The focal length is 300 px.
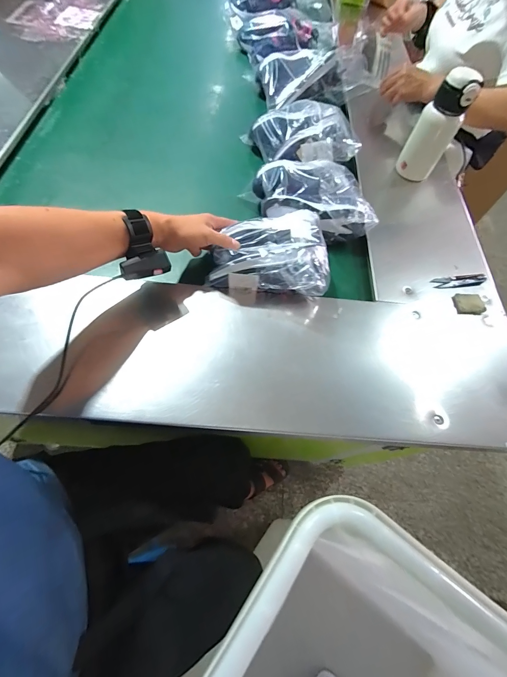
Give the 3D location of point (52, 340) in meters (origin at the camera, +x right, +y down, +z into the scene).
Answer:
(-0.315, 0.004, 0.468)

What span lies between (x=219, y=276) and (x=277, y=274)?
10.1 centimetres

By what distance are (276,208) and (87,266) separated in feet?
1.199

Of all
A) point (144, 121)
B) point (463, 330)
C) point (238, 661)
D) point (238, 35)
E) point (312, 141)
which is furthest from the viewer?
point (238, 35)

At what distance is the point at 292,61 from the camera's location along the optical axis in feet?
2.786

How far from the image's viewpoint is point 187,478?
1.836ft

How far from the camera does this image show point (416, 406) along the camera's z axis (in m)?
0.470

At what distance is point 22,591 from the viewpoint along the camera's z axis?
28.2 cm

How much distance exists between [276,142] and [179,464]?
72.3 centimetres

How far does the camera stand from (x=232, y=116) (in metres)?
0.858

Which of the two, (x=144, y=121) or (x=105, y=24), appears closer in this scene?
(x=144, y=121)

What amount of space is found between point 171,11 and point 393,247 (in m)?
1.209

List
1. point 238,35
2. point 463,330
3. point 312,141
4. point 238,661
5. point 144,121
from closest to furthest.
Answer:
point 238,661 → point 463,330 → point 312,141 → point 144,121 → point 238,35

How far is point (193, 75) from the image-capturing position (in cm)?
92.2

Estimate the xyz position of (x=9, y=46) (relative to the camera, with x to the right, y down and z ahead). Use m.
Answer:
(-0.673, -0.805, 0.825)

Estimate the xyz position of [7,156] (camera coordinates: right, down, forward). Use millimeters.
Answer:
(-546, -403, 664)

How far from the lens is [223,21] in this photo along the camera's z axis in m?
1.062

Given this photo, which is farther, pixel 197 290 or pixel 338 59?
pixel 338 59

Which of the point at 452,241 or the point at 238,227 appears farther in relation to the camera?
the point at 452,241

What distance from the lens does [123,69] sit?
90.5 centimetres

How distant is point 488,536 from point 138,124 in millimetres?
1671

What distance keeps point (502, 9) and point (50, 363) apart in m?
1.172

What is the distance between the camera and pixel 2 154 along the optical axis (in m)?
0.653
